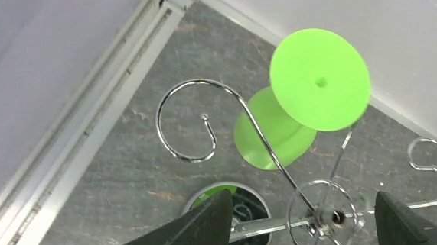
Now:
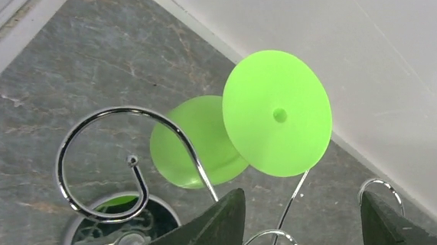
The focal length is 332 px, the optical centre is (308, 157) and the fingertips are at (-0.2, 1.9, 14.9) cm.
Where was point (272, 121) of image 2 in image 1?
[314, 86]
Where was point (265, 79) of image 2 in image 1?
[305, 54]
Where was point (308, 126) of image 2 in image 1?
[347, 88]
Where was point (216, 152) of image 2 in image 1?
[279, 126]
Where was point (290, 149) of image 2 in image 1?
[331, 108]
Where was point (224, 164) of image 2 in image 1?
[288, 137]
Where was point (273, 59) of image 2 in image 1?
[312, 36]
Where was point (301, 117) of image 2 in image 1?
[340, 82]
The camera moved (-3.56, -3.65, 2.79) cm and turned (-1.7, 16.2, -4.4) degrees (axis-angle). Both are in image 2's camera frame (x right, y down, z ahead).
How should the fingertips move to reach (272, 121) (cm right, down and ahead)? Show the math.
Match in image 1: (314, 86)
Lens distortion: small
Corrected for the turn = (314, 86) rotated by (1.7, -16.2, 4.4) degrees = (224, 70)
Parallax in y = 70 - 121 = -51 px
Pixels from centre = 70 - 157 = -87 px
Depth = (focal length * move down - pixels from centre * move ahead) / parallax = (332 * (-3.65) - (-87) * 2.79) / (-51) = (-1211.8 - (-242.73)) / (-51) = -969.07 / (-51) = 19.0 cm
Right of the camera = (x - centre x) * depth / focal length = (272 - 308) * 19.0 / 332 = -2.1 cm
Down from the camera = (y - centre y) * depth / focal length = (121 - 157) * 19.0 / 332 = -2.1 cm
From the fingertips = (right, down, depth) - fingertips = (-2.1, -2.1, 19.0) - (-0.2, 1.9, 14.9) = (-1.9, -4.0, 4.1) cm
Between the fingers? no
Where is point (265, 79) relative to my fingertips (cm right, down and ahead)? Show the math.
Match in image 1: (305, 54)
Lens distortion: small
Corrected for the turn = (305, 54) rotated by (1.7, -16.2, 4.4) degrees = (217, 35)
Parallax in x = 217 - 265 = -48 px
Pixels from centre = 217 - 308 = -91 px
Depth = (focal length * move right - pixels from centre * move ahead) / parallax = (332 * (-3.56) - (-91) * 2.79) / (-48) = (-1181.92 - (-253.89)) / (-48) = -928.03 / (-48) = 19.3 cm
Right of the camera = (x - centre x) * depth / focal length = (265 - 308) * 19.3 / 332 = -2.5 cm
Down from the camera = (y - centre y) * depth / focal length = (79 - 157) * 19.3 / 332 = -4.5 cm
From the fingertips = (right, down, depth) - fingertips = (-2.5, -4.5, 19.3) - (-0.2, 1.9, 14.9) = (-2.3, -6.4, 4.4) cm
Between the fingers? no
